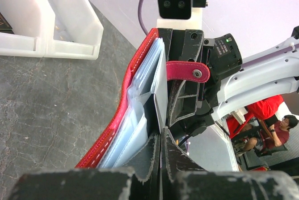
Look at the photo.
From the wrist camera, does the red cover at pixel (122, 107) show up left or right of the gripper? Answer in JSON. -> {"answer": "left"}
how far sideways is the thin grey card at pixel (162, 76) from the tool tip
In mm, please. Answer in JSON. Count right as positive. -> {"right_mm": 1}
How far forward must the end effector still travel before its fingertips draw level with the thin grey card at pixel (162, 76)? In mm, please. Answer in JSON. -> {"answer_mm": 23}
